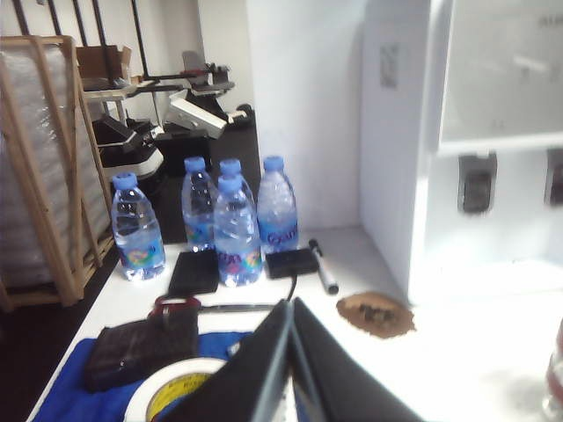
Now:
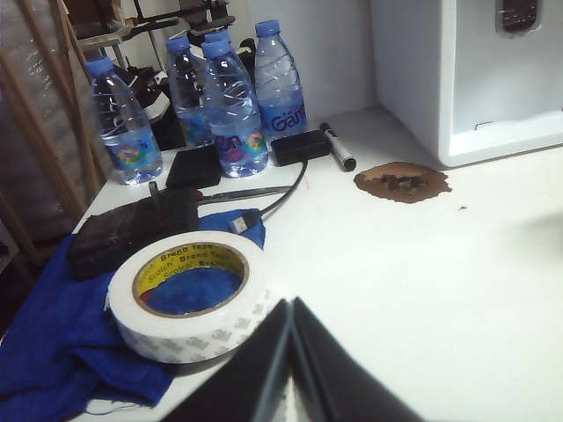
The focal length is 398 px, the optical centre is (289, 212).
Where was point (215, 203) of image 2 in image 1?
[212, 315]
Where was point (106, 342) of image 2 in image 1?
out of view
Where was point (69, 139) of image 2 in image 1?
[61, 190]
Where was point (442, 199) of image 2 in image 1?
[409, 338]
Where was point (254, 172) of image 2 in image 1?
[249, 283]
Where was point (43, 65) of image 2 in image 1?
[49, 120]
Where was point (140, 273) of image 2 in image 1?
[152, 401]
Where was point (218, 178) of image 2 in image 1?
[216, 284]
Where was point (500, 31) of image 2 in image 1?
[461, 211]
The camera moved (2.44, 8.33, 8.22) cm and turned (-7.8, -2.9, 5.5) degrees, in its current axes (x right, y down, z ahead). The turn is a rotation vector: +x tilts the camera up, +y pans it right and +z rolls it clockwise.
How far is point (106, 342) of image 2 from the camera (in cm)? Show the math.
In image 1: out of view, so can't triangulate
Depth ≈ 29.1 cm
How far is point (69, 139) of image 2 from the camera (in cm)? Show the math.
In image 1: (61, 190)
Lens distortion: small
Without the rotation = (61, 190) rotated by (7.8, 2.9, -5.5) degrees = (81, 157)
Parallax in y = 157 − 139 = 18 px
Pixels from centre = 157 − 212 = -55 px
Depth = (focal length × move down − pixels from centre × move ahead) / parallax = (398 × 8.33 − (-55) × 8.22) / 18 = (3315.34 − (-452.1)) / 18 = 3767.44 / 18 = 209.3 cm
